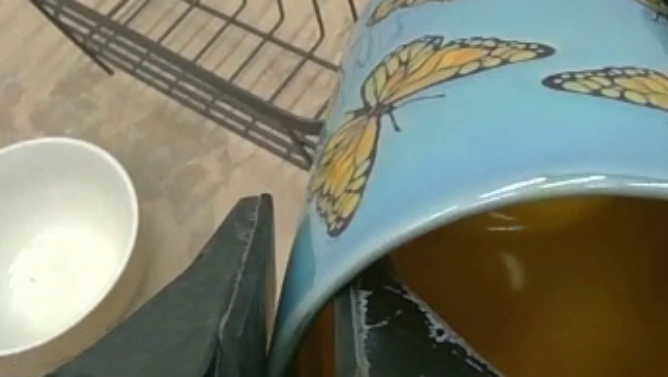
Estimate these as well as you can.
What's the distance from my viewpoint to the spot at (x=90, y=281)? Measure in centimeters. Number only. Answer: 44.8
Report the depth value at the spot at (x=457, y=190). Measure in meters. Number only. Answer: 0.104
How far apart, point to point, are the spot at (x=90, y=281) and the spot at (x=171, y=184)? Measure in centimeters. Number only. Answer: 7.1
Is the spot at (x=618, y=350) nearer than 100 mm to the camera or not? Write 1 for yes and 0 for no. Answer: 0
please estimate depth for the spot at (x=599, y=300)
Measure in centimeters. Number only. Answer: 17.0
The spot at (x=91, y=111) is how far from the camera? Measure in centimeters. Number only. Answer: 52.0
